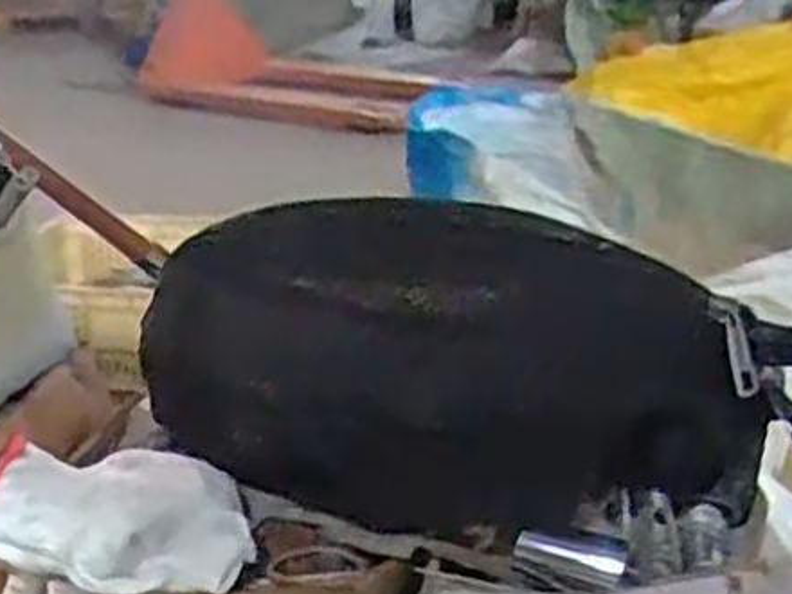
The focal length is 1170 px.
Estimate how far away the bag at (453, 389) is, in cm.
47.9
